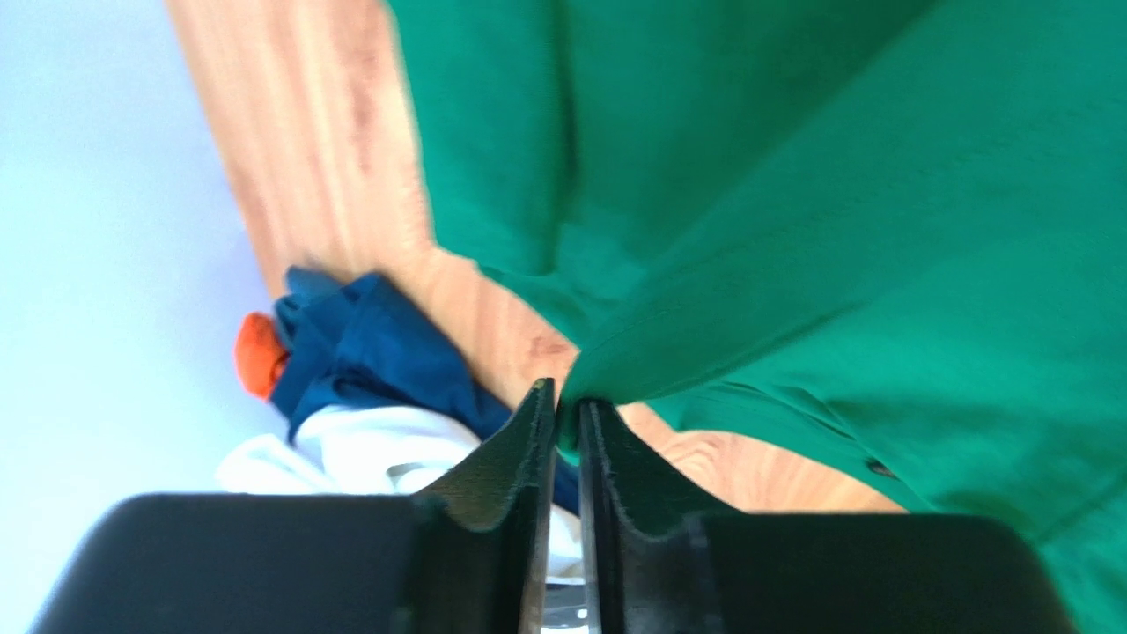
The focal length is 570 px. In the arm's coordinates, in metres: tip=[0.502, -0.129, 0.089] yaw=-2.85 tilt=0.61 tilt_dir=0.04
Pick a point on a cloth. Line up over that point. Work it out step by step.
Cloth: at (370, 452)
Spot straight below the gripper: (686, 267)
Gap right in the picture ≈ -0.124 m
Gap up in the picture ≈ -0.129 m
Picture right, in the arm's axes = (cos(yaw), sin(yaw)) = (cos(-2.85), sin(-2.85)) = (-0.958, -0.287)
Picture up, in the arm's axes = (-sin(yaw), cos(yaw)) = (0.287, -0.958)
Move = gap right × picture right + gap up × picture up = -0.124 × (-0.958, -0.287) + (-0.129) × (0.287, -0.958) = (0.082, 0.159) m
Target = tip + move = (0.502, -0.129) + (0.082, 0.159) = (0.584, 0.030) m
Length of the move = √(0.082² + 0.159²) = 0.179 m
Lined up before moving (within 0.02 m)? 0.179 ≥ 0.02, so no
